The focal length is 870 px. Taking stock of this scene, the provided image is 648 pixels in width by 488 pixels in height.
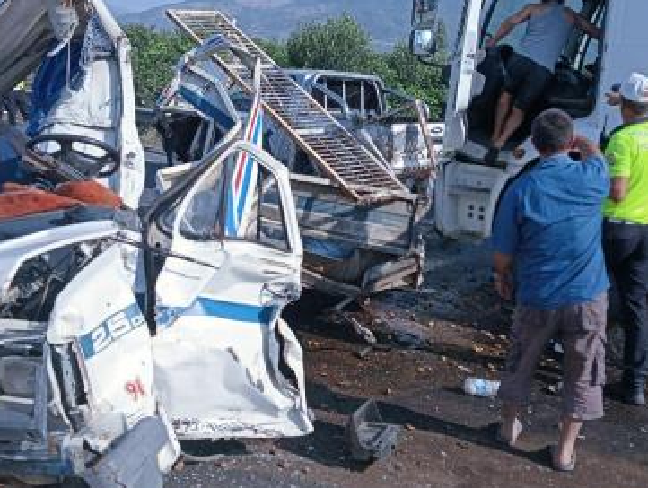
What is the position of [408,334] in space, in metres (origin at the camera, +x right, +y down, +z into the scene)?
(0.60, 0.64, 6.16)

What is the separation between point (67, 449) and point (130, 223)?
911 mm

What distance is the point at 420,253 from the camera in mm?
5891

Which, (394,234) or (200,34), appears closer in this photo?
(394,234)

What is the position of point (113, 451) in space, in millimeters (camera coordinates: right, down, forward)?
(-728, 718, 3014)

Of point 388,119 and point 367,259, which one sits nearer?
point 367,259

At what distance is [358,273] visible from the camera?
5.96m

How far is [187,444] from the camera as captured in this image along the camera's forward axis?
415 cm

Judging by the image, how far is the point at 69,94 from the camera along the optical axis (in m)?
4.80

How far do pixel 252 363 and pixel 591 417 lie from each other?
167 cm

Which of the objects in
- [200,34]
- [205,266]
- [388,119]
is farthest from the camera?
[388,119]

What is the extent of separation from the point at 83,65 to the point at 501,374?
125 inches

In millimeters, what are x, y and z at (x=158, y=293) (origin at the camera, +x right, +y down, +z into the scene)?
(-664, 198, 3481)

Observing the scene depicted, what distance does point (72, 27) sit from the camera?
16.0 feet

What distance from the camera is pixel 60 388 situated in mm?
2937

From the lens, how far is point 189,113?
687cm

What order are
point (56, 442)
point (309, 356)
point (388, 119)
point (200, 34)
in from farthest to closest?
point (388, 119)
point (200, 34)
point (309, 356)
point (56, 442)

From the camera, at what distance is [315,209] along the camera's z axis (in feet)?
19.8

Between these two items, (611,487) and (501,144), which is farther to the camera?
(501,144)

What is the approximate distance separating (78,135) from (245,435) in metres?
1.84

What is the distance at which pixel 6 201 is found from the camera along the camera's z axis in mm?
3550

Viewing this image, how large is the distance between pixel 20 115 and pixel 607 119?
3975 mm

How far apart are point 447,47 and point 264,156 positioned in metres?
2.68
